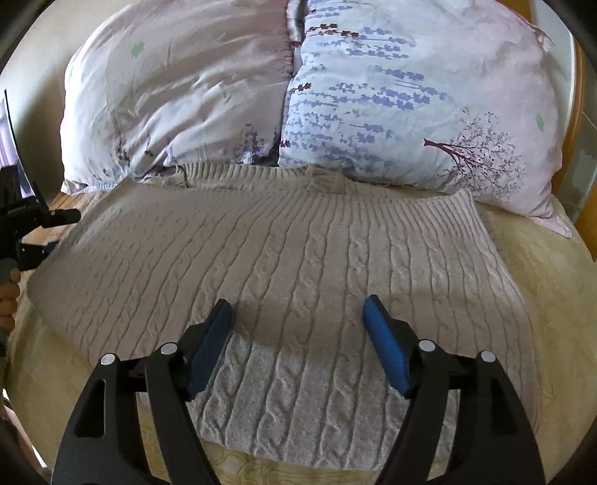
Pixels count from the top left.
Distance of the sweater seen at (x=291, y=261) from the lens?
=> 0.142 m
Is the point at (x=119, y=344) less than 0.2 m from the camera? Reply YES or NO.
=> YES
